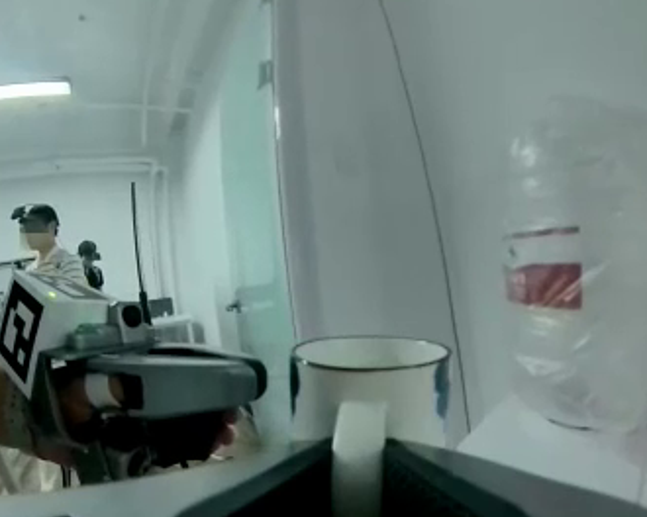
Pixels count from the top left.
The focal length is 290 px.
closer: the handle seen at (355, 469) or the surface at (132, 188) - The handle seen at (355, 469).
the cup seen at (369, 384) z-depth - 4.0in.
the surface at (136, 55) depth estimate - 97.8in.
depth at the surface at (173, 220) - 155.9in.
